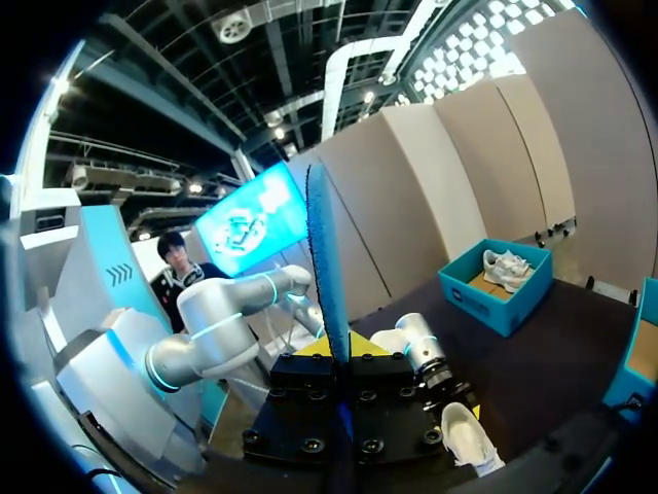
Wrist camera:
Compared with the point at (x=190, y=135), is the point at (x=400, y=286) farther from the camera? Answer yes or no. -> No
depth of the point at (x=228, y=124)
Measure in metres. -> The camera is 4.38 metres from the point at (x=228, y=124).
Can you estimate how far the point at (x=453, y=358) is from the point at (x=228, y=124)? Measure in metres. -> 6.33 metres or so.
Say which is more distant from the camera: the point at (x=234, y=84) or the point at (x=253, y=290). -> The point at (x=234, y=84) is further away.
